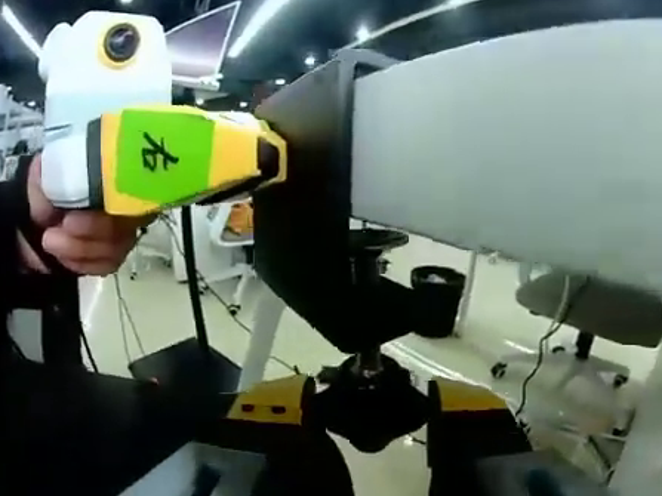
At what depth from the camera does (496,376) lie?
1003 millimetres

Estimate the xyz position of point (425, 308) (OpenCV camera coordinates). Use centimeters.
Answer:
(42.1, 27.9, 134.7)

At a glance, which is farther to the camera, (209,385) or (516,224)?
(209,385)

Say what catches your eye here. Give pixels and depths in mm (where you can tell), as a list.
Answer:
- dark bin (439, 293): 1303 mm
- chair (584, 301)
- fixture (310, 240)

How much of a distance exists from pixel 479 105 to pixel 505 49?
1.3 centimetres

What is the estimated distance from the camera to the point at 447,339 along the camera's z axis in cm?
131.4

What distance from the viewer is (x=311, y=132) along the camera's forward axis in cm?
6.3

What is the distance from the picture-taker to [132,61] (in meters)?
0.107

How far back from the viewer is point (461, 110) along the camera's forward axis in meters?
0.043

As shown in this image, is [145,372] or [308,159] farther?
[145,372]

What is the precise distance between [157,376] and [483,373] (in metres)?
1.183

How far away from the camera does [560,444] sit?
605 mm

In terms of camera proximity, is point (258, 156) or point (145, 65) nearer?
point (258, 156)

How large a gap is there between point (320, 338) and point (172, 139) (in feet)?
4.509

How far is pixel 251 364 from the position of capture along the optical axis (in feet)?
2.471

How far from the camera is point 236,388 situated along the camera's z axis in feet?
2.889

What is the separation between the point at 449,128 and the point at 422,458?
921 mm

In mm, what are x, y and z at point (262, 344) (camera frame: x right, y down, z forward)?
(-170, 235, 729)
